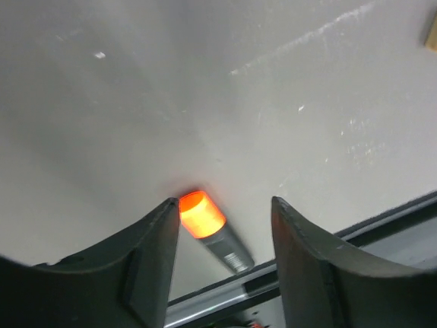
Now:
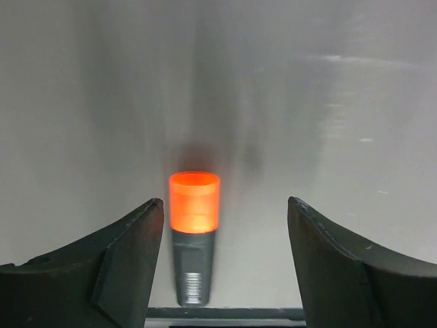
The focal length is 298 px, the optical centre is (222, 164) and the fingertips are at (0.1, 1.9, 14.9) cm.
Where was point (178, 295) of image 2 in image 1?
[231, 268]
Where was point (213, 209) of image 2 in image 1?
[215, 213]
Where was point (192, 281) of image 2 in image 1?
[232, 258]
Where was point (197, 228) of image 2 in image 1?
[213, 229]
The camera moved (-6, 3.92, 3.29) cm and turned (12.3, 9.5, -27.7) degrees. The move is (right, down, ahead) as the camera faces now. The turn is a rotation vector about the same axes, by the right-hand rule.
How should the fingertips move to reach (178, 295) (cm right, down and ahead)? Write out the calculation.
Match in image 1: (231, 268)
Lens distortion: small
Without the rotation = (231, 268) rotated by (-12.3, -9.5, 27.7) degrees = (109, 326)
Disparity in x = 109 - 178 = -69 px
Pixels from centre = 109 - 222 = -113 px
Depth = (focal length · move right - pixels from centre · move ahead) / disparity = (298 · (-6) - (-113) · 3.29) / (-69) = (-1788 - (-371.77)) / (-69) = -1416.23 / (-69) = 20.5 cm
Right of the camera = (x - centre x) · depth / focal length = (178 - 222) · 20.5 / 298 = -3.0 cm
Down from the camera = (y - centre y) · depth / focal length = (295 - 164) · 20.5 / 298 = 9.0 cm
Offset = (right, down, depth) - fingertips = (-3.0, 9.0, 20.5) - (0.1, 1.9, 14.9) = (-3.1, 7.1, 5.6) cm
Between the fingers? no
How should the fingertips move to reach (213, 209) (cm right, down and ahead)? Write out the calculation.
Match in image 1: (215, 213)
Lens distortion: small
Without the rotation = (215, 213) rotated by (-12.3, -9.5, 27.7) degrees = (125, 260)
Disparity in x = 125 - 213 = -88 px
Pixels from centre = 125 - 222 = -97 px
Depth = (focal length · move right - pixels from centre · move ahead) / disparity = (298 · (-6) - (-97) · 3.29) / (-88) = (-1788 - (-319.13)) / (-88) = -1468.87 / (-88) = 16.7 cm
Right of the camera = (x - centre x) · depth / focal length = (213 - 222) · 16.7 / 298 = -0.5 cm
Down from the camera = (y - centre y) · depth / focal length = (209 - 164) · 16.7 / 298 = 2.5 cm
Offset = (right, down, depth) - fingertips = (-0.5, 2.5, 16.7) - (0.1, 1.9, 14.9) = (-0.6, 0.6, 1.8) cm
Between the fingers? maybe
